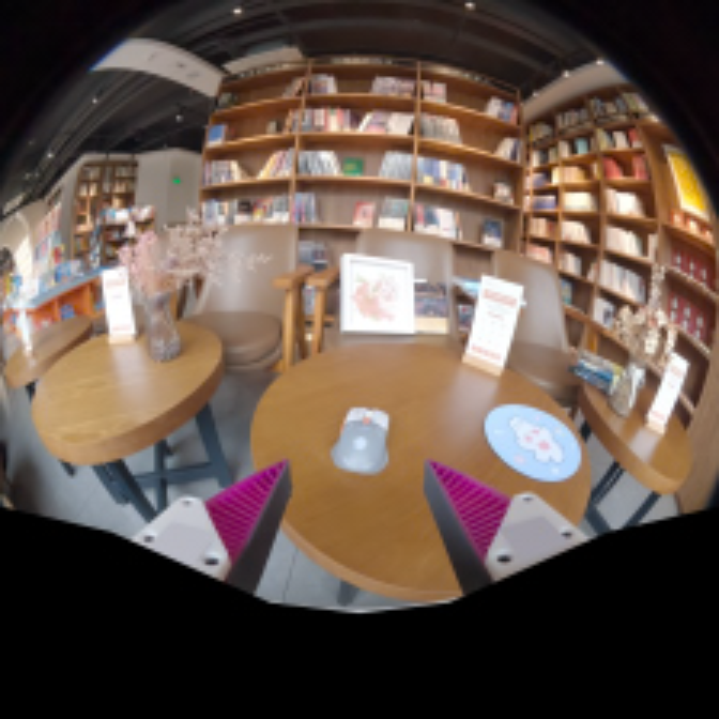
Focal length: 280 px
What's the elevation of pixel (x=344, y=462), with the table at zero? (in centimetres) 1.6
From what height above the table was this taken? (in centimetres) 27.4
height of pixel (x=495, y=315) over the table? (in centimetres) 13.3
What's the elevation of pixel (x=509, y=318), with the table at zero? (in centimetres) 13.8
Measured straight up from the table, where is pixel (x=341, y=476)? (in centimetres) 0.0
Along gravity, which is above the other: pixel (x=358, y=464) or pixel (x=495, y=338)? pixel (x=495, y=338)
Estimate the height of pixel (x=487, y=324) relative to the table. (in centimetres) 10.7
